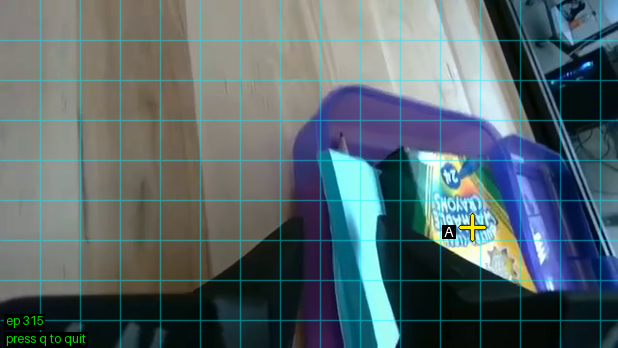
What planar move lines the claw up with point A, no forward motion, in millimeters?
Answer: right by 72 / down by 28
